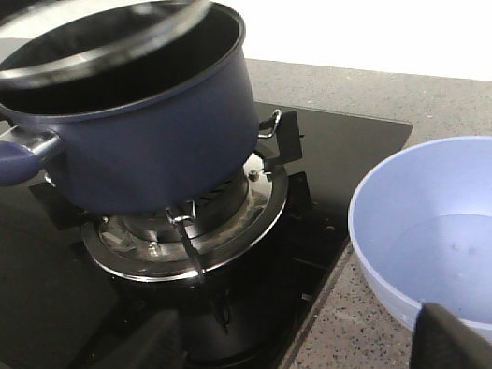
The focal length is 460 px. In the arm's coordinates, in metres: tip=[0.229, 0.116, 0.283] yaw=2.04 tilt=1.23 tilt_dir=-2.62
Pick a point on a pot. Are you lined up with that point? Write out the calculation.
Pot: at (140, 136)
Going straight down, the gripper lands: below the image
Offset right in the image ≈ -0.094 m
Offset up in the image ≈ 0.164 m
Image right, in the arm's axes = (cos(yaw), sin(yaw)) = (cos(2.04), sin(2.04)) = (-0.452, 0.892)
Image up, in the arm's axes = (-sin(yaw), cos(yaw)) = (-0.892, -0.452)
Move = offset right * image right + offset up * image up = -0.094 * (-0.452, 0.892) + 0.164 * (-0.892, -0.452) = (-0.104, -0.158) m
Target = tip + move = (0.229, 0.116) + (-0.104, -0.158) = (0.125, -0.042) m
Length of the move = sqrt((-0.104)^2 + (-0.158)^2) = 0.189 m
Lined up (within 0.02 m)? 0.189 >= 0.02, so no
